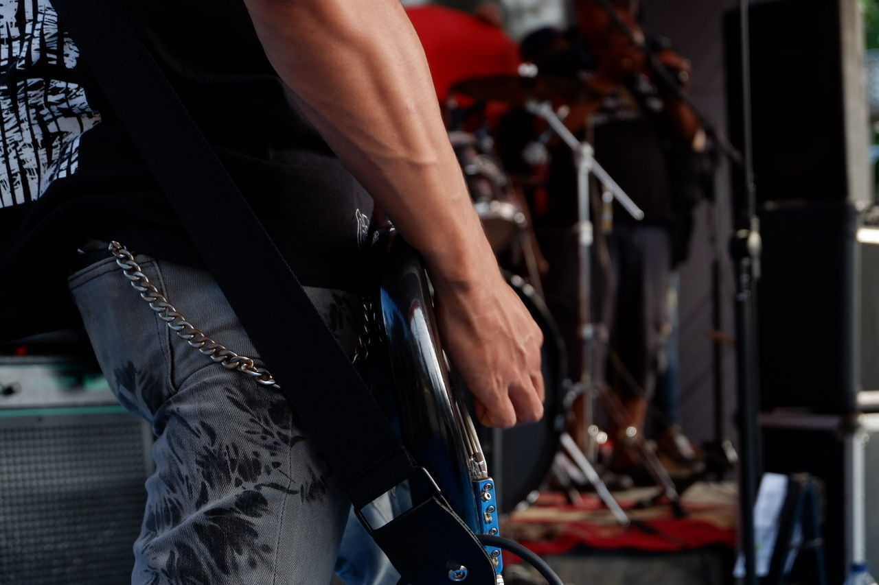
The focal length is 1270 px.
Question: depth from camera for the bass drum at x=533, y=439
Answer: Roughly 273.2 centimetres from the viewpoint.

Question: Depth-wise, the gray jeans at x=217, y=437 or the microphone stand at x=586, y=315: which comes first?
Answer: It looks like the gray jeans is nearer.

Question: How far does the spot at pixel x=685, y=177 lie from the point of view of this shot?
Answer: Maybe 393.2 centimetres.

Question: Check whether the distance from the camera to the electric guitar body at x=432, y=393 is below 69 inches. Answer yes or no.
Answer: yes

